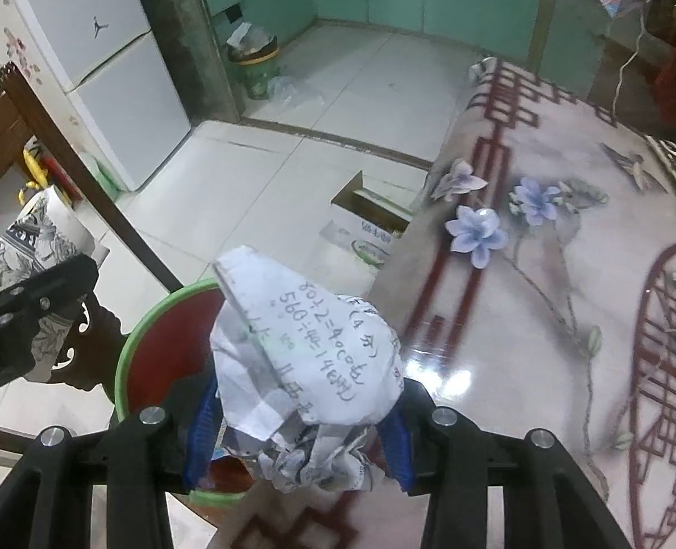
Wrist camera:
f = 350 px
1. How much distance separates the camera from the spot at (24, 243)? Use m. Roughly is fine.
Approximately 0.12m.
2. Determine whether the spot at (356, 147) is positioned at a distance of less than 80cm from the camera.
No.
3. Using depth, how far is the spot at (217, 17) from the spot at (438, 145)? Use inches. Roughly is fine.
Approximately 50in.
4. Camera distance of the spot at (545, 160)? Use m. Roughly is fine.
Approximately 0.34m.
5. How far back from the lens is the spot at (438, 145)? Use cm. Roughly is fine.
Approximately 140cm.
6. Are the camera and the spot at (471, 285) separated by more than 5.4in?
Yes.
